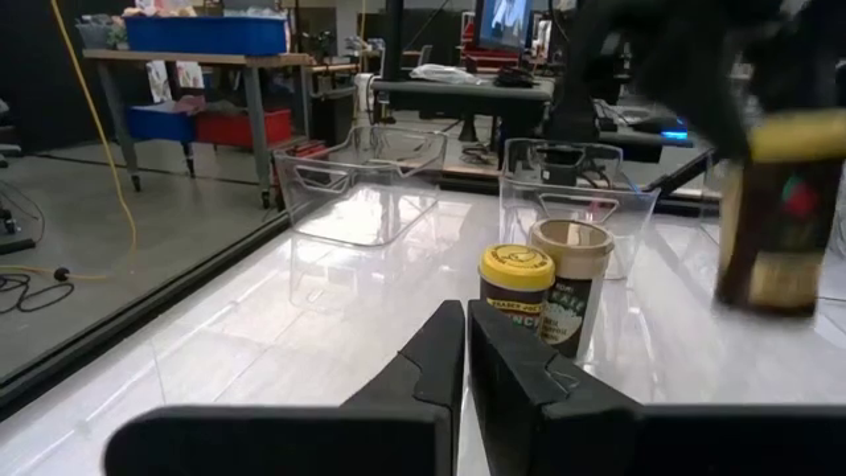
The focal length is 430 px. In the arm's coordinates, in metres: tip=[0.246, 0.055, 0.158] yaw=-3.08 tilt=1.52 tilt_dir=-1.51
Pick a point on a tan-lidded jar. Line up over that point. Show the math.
Tan-lidded jar: pixel (570, 286)
Going straight down, the gripper lands: below the picture
Error right in the picture ≈ 0.094 m
Error up in the picture ≈ 0.179 m
Picture right, in the arm's axes = (cos(yaw), sin(yaw)) = (cos(-3.08), sin(-3.08)) = (-0.998, -0.062)
Picture up, in the arm's axes = (-sin(yaw), cos(yaw)) = (0.062, -0.998)
Move = error right * picture right + error up * picture up = 0.094 * (-0.998, -0.062) + 0.179 * (0.062, -0.998) = (-0.083, -0.184) m
New position = tip + move = (0.246, 0.055) + (-0.083, -0.184) = (0.163, -0.129) m
Length of the move = sqrt((-0.083)^2 + (-0.184)^2) = 0.202 m
Lined up before moving (within 0.02 m)? 0.202 >= 0.02, so no
